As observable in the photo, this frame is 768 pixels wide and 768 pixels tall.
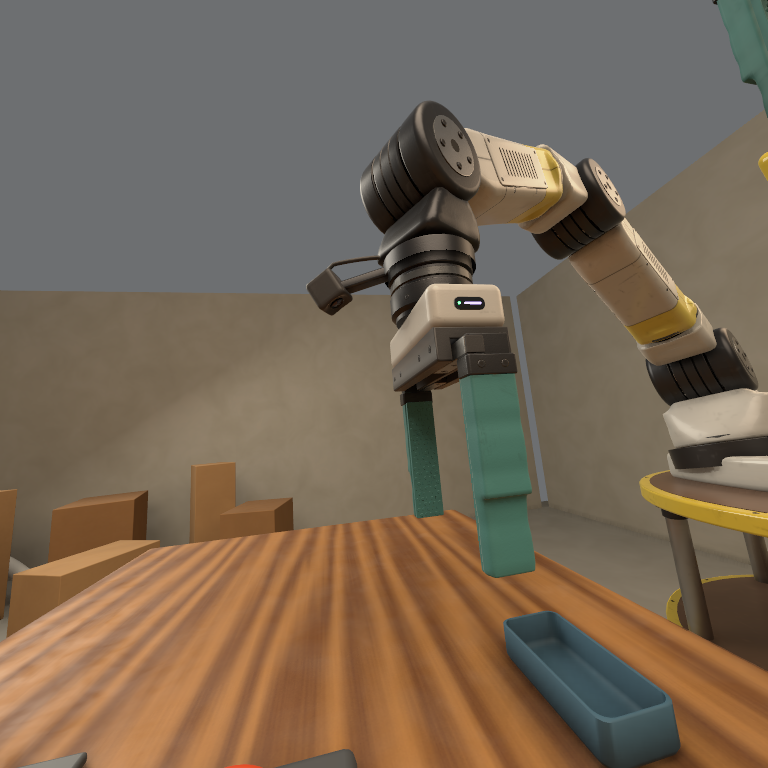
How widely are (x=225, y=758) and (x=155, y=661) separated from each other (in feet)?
0.571

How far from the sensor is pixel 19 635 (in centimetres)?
40.9

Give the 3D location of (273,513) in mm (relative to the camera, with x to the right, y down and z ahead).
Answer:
(-814, 954, 2331)

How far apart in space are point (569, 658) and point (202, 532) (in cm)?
292.5

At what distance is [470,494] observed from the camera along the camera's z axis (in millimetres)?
3787

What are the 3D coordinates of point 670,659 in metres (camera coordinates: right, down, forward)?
(0.257, 0.247, 0.284)

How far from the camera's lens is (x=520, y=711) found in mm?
244

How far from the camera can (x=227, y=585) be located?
0.511m

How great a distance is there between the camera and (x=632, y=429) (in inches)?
111.76

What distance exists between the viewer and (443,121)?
0.731 feet

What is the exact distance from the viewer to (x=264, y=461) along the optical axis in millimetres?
3428

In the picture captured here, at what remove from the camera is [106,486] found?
10.235 ft

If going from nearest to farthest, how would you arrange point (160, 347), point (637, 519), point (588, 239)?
point (588, 239) → point (637, 519) → point (160, 347)

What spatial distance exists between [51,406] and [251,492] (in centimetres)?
213.1

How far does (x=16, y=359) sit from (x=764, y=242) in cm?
618.1

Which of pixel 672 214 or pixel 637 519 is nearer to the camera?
pixel 672 214

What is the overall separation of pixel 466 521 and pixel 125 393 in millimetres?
3849

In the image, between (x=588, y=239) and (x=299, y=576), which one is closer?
(x=588, y=239)

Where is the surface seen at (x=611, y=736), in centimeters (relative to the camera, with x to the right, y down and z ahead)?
(14.2, 21.9, 19.7)

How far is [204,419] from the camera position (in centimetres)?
339.1

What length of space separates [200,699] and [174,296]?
162.98 inches

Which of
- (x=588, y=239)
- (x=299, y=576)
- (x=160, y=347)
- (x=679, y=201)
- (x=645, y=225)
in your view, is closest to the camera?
(x=588, y=239)

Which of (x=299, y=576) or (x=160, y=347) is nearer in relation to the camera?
(x=299, y=576)
